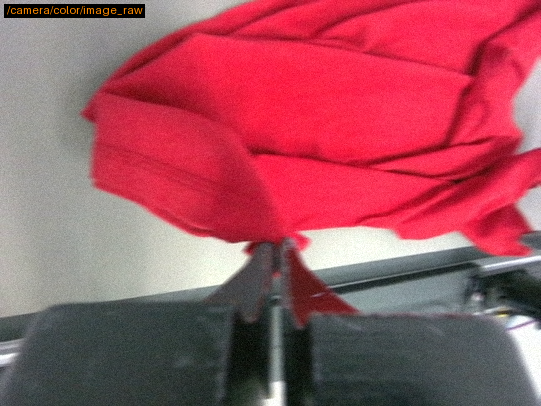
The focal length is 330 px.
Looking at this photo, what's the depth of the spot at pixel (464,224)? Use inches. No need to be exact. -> 17 inches.
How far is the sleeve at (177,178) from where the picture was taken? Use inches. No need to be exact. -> 7 inches.
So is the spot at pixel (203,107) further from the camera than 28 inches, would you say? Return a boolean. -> False
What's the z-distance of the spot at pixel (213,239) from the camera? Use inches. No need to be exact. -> 13 inches.
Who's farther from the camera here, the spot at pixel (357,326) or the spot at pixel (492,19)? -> The spot at pixel (492,19).
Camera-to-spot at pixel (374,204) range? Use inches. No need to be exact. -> 15 inches.
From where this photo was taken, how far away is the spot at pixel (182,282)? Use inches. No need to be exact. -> 14 inches.
